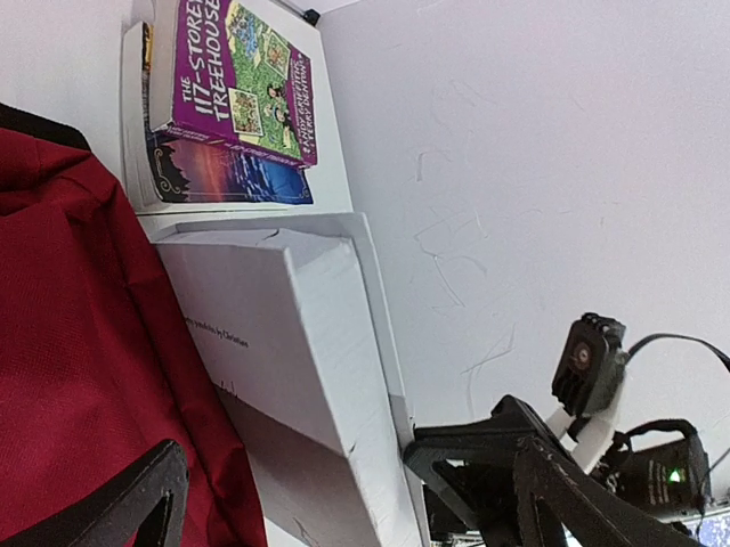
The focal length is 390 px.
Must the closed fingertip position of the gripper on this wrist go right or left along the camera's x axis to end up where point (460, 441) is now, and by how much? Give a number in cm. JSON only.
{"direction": "right", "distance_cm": 5.4}

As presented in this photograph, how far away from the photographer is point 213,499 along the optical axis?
208 mm

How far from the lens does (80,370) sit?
0.366ft

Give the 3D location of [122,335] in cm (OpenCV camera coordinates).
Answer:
(-12.1, 3.6, 17.5)

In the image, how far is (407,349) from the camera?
0.655m

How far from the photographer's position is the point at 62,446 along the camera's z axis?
0.097m

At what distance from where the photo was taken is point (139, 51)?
21.9 centimetres

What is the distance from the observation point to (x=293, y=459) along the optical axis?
0.177 meters

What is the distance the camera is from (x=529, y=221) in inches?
21.32

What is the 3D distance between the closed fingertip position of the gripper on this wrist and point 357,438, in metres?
0.057

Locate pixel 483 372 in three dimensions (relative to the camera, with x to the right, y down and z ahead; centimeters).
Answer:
(21.6, 17.9, 61.8)

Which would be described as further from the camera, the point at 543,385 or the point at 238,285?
the point at 543,385

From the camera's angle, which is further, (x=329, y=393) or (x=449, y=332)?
(x=449, y=332)

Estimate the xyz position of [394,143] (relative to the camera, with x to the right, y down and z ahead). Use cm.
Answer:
(6.1, -19.4, 58.7)

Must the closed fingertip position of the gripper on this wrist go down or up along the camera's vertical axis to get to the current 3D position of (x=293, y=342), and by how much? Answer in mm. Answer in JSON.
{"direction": "up", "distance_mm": 25}

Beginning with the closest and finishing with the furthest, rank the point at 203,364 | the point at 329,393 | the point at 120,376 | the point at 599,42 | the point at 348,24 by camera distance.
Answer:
the point at 329,393, the point at 120,376, the point at 203,364, the point at 599,42, the point at 348,24

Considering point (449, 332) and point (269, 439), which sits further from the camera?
point (449, 332)

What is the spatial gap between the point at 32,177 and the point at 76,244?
4.0 cm

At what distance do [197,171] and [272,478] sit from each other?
8.59 inches

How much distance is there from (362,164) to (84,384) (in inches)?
21.72

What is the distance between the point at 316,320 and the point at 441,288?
50.6 cm

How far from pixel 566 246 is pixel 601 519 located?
0.553m

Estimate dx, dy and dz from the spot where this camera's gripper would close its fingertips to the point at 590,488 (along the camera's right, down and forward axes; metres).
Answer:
(0.050, -0.004, -0.030)

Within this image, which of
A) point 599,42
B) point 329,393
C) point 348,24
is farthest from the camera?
point 348,24

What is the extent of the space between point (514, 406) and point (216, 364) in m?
0.182

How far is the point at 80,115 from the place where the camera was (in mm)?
199

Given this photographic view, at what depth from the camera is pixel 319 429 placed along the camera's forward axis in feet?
0.478
